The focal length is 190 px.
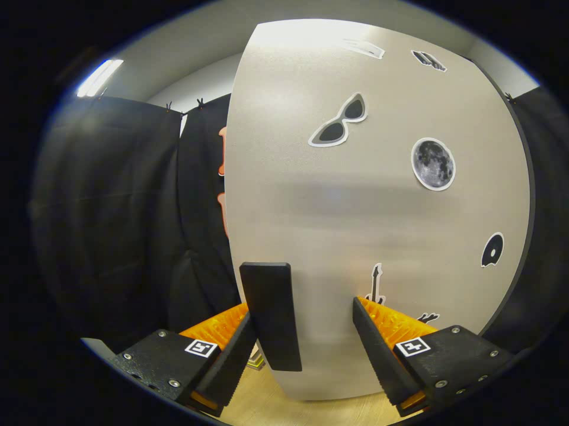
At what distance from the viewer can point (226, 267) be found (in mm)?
974

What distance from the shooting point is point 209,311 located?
0.944 meters

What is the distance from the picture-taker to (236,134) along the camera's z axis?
0.139m

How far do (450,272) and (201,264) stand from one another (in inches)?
43.37

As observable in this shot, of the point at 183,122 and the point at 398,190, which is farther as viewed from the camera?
the point at 183,122

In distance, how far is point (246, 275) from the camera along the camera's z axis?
118mm

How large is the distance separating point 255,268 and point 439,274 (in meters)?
0.146

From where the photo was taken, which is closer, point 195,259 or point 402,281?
point 402,281

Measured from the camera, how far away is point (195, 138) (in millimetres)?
962

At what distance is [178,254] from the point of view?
92.2 cm

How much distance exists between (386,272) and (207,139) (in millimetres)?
1071

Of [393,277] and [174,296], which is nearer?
[393,277]

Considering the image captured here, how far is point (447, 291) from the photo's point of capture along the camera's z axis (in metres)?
0.112

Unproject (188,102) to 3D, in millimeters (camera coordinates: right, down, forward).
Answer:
(-664, -839, 973)

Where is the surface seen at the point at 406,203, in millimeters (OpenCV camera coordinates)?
(87, -9, 119)

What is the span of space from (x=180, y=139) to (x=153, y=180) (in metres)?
0.368

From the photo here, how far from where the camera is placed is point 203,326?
0.310 ft

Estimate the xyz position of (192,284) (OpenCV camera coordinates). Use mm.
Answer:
(-526, 448, 935)

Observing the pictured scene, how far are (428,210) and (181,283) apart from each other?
1.121 meters

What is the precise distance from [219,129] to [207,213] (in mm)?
507

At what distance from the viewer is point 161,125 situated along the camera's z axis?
846 millimetres
